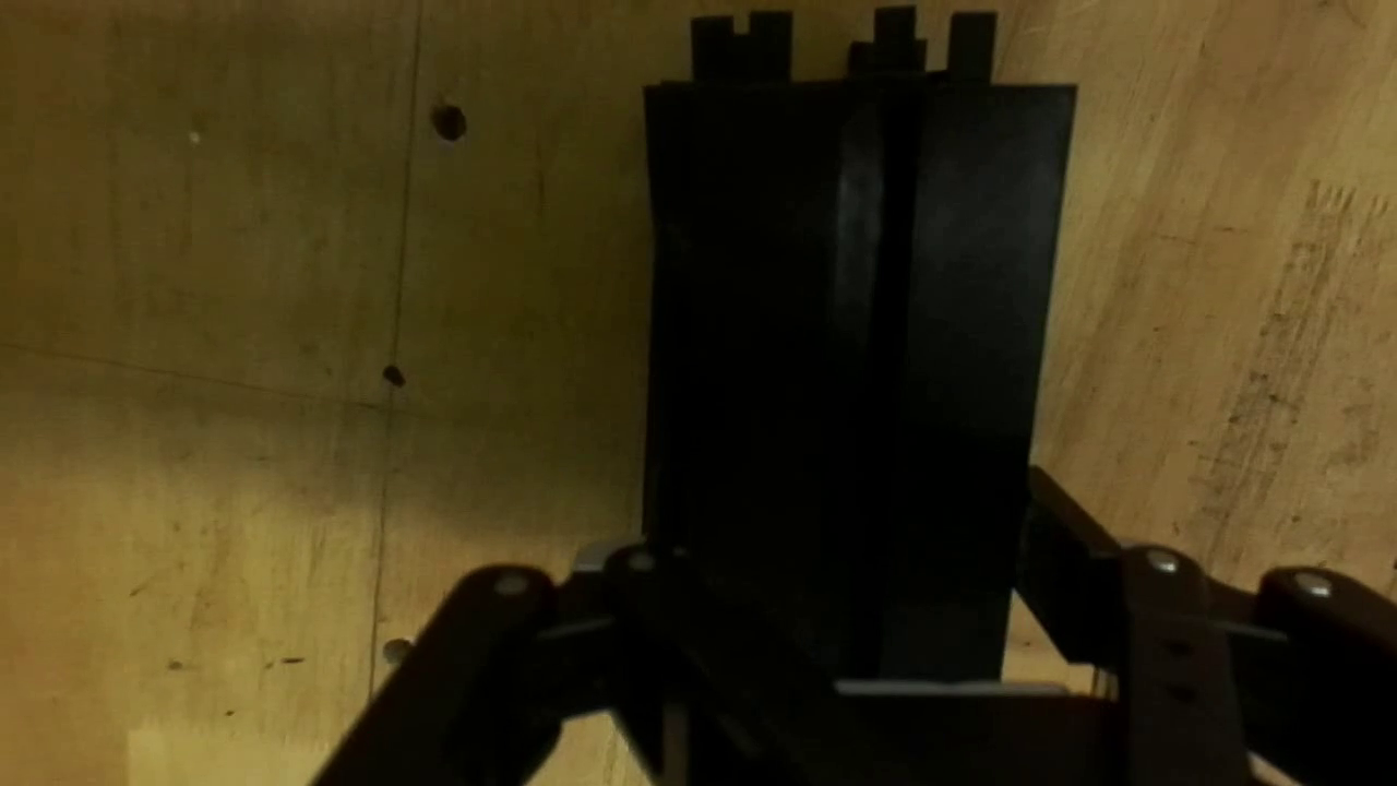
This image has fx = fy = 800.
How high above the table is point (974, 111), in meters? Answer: About 0.078 m.
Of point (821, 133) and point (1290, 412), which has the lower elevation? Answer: Point (1290, 412).
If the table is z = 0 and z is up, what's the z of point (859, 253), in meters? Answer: About 0.077 m.
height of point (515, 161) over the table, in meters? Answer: About 0.000 m.
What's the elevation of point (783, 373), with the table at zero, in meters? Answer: About 0.078 m.
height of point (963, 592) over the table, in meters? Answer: About 0.079 m.
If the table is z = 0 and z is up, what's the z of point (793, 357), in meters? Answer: About 0.078 m.
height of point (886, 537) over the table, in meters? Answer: About 0.079 m.
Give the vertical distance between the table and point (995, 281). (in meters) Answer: About 0.077 m.
